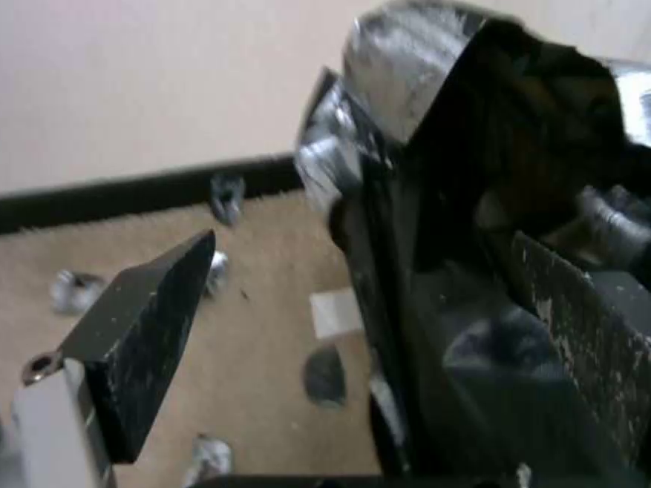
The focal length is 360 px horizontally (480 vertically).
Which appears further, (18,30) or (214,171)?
(214,171)

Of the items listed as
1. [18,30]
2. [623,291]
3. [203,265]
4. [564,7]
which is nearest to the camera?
[623,291]

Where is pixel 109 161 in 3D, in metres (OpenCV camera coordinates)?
(-0.305, -0.088, 0.520)

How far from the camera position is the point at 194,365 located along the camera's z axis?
0.46 metres

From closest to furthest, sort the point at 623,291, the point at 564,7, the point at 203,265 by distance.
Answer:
the point at 623,291 < the point at 203,265 < the point at 564,7

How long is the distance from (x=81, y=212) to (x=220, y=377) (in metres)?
0.31

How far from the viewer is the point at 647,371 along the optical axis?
7.0cm

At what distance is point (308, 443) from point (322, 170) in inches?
10.13

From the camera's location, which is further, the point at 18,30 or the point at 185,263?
the point at 18,30

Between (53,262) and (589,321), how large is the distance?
64.5 cm

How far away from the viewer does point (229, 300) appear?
1.652 feet

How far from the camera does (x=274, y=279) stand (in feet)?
1.72

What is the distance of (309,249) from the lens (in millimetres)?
553

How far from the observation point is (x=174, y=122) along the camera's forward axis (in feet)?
1.65

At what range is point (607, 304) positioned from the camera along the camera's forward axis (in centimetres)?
8.1

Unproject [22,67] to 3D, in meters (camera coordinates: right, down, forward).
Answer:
(-0.350, -0.153, 0.426)

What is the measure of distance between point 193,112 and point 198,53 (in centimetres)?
6.6

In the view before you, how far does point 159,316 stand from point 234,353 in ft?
1.30

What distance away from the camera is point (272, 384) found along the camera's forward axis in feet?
1.46

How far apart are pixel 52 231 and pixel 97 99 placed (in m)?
0.20

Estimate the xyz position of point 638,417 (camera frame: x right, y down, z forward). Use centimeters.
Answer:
(6.4, 2.7, 7.3)

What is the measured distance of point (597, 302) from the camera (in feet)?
0.28

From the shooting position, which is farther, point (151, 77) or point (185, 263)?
point (151, 77)
